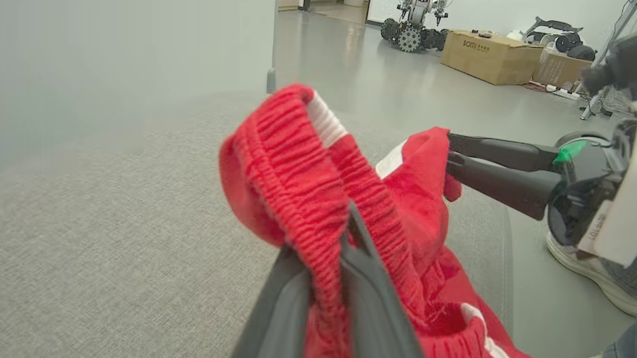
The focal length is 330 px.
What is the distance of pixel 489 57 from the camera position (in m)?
2.256

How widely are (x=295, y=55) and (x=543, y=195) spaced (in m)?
2.371

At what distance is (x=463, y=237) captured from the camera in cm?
31.7

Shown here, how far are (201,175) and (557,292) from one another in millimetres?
829

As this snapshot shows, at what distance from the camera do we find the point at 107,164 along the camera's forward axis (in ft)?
1.027

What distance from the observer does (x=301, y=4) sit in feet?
12.908

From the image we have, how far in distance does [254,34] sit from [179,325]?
3.064 feet

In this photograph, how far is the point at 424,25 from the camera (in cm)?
298.8

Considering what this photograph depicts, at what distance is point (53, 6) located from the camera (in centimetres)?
51.9

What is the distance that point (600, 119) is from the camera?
1.970m

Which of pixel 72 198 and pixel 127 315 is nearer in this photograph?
pixel 127 315

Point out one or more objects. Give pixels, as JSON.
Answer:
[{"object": "stretchy waistband", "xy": [290, 162]}]

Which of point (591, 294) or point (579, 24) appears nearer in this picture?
point (591, 294)

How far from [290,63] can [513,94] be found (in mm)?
1488

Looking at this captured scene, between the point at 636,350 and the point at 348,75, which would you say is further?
the point at 348,75

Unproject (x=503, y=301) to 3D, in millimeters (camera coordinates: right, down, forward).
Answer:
(158, 104, 274)

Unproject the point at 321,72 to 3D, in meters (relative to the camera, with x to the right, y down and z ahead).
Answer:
(0.019, -0.662, 2.078)

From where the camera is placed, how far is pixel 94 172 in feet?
0.974
